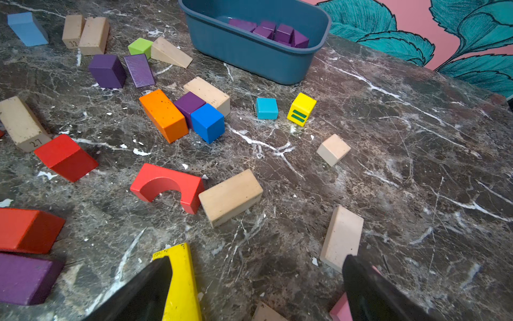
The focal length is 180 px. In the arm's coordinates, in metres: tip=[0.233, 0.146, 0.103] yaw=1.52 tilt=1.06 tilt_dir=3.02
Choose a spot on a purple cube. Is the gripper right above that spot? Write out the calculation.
Purple cube: pixel (189, 103)
Spot straight below the gripper: (242, 280)
Gap right in the picture ≈ -0.080 m
Gap up in the picture ≈ 0.181 m
Picture right, in the arm's axes = (cos(yaw), sin(yaw)) = (cos(1.52), sin(1.52)) = (0.051, 0.999)
Picture up, in the arm's axes = (-sin(yaw), cos(yaw)) = (-0.999, 0.051)
Move = gap right * picture right + gap up * picture up = -0.080 * (0.051, 0.999) + 0.181 * (-0.999, 0.051) = (-0.185, -0.071) m
Target = tip + move = (0.233, 0.146) + (-0.185, -0.071) = (0.048, 0.075) m
Length of the move = sqrt((-0.185)^2 + (-0.071)^2) = 0.198 m
Lined up (within 0.02 m)? 0.198 >= 0.02, so no
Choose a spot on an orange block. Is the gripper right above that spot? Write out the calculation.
Orange block: pixel (161, 109)
Spot straight below the gripper: (242, 280)
Gap right in the picture ≈ -0.112 m
Gap up in the picture ≈ 0.166 m
Picture right, in the arm's axes = (cos(yaw), sin(yaw)) = (cos(1.52), sin(1.52)) = (0.051, 0.999)
Picture up, in the arm's axes = (-sin(yaw), cos(yaw)) = (-0.999, 0.051)
Move = gap right * picture right + gap up * picture up = -0.112 * (0.051, 0.999) + 0.166 * (-0.999, 0.051) = (-0.172, -0.103) m
Target = tip + move = (0.233, 0.146) + (-0.172, -0.103) = (0.061, 0.043) m
Length of the move = sqrt((-0.172)^2 + (-0.103)^2) = 0.200 m
Lined up (within 0.02 m)? 0.200 >= 0.02, so no
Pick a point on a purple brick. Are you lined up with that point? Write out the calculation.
Purple brick: pixel (136, 61)
Spot straight below the gripper: (242, 280)
Gap right in the picture ≈ -0.173 m
Gap up in the picture ≈ 0.257 m
Picture right, in the arm's axes = (cos(yaw), sin(yaw)) = (cos(1.52), sin(1.52)) = (0.051, 0.999)
Picture up, in the arm's axes = (-sin(yaw), cos(yaw)) = (-0.999, 0.051)
Move = gap right * picture right + gap up * picture up = -0.173 * (0.051, 0.999) + 0.257 * (-0.999, 0.051) = (-0.266, -0.160) m
Target = tip + move = (0.233, 0.146) + (-0.266, -0.160) = (-0.033, -0.014) m
Length of the move = sqrt((-0.266)^2 + (-0.160)^2) = 0.310 m
Lined up (within 0.02 m)? 0.310 >= 0.02, so no
